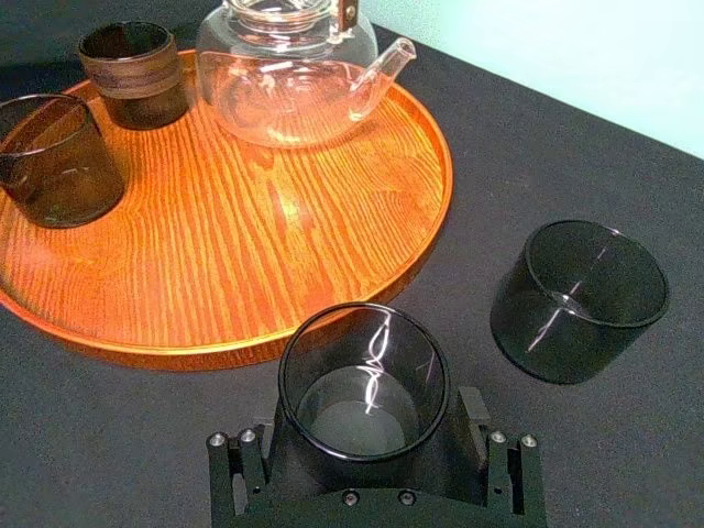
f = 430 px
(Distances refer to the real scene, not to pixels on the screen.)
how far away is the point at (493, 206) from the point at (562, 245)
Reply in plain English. distance from the point at (562, 245) to the point at (493, 206) is roughly 86 mm
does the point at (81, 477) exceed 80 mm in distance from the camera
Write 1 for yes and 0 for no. 1
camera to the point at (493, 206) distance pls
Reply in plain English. The point at (493, 206) has a depth from the camera of 310 mm.
